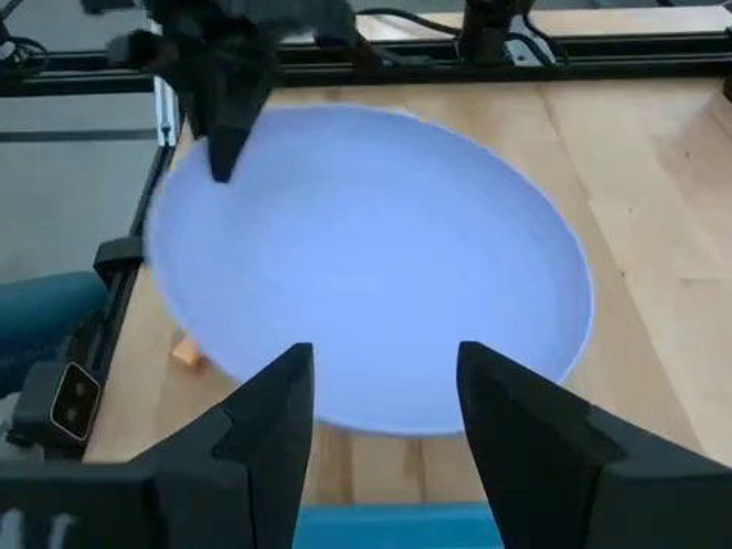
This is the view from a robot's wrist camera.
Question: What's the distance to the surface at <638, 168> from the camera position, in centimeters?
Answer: Estimated at 51.7 cm.

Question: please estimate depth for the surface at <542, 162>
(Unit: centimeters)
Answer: 52.1 cm.

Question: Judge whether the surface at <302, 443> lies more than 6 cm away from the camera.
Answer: yep

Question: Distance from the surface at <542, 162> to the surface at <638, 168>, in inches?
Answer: Close to 3.8 in.

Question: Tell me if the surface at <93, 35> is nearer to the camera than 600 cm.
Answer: yep

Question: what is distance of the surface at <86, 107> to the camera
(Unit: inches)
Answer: Somewhere near 81.9 in.

